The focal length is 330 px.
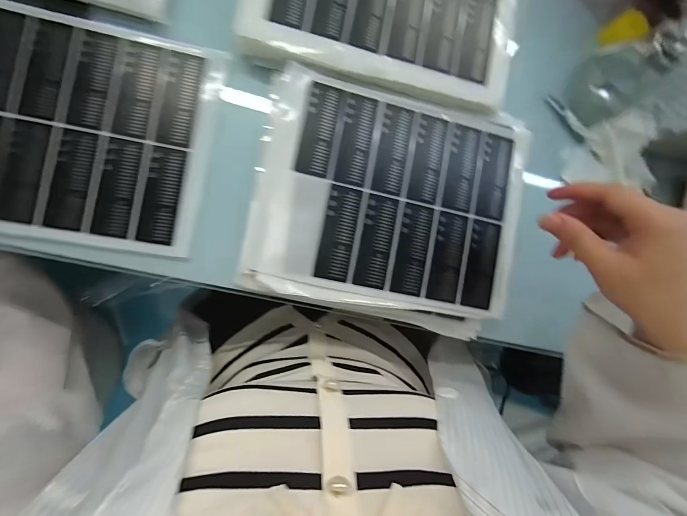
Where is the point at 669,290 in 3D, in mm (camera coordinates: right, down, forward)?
(228, 23, 229)

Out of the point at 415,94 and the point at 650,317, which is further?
the point at 415,94

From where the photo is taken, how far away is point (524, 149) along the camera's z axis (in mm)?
367

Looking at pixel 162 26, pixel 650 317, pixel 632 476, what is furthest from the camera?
pixel 162 26

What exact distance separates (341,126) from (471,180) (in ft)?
0.489

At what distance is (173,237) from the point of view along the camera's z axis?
0.312 m

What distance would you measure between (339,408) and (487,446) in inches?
4.15

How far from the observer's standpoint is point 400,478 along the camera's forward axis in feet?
0.672

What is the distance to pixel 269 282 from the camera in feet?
1.003

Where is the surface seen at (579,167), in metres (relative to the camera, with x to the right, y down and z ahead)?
(0.287, -0.110, 0.398)

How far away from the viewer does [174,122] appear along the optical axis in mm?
318

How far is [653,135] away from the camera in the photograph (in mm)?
375

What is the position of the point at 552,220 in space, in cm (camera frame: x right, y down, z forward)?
(17.1, -3.1, 26.8)

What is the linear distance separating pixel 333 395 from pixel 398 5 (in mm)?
378

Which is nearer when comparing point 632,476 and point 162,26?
point 632,476

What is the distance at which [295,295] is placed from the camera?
31.1 centimetres

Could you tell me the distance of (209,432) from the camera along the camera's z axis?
22.0cm

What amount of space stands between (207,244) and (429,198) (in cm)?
22.8

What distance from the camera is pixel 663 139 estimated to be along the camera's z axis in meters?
0.368

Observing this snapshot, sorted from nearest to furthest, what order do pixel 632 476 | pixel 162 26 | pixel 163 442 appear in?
pixel 163 442 → pixel 632 476 → pixel 162 26

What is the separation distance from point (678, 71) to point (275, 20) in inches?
16.95

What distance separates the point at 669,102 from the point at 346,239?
0.390 metres

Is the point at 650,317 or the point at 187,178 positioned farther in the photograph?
the point at 187,178
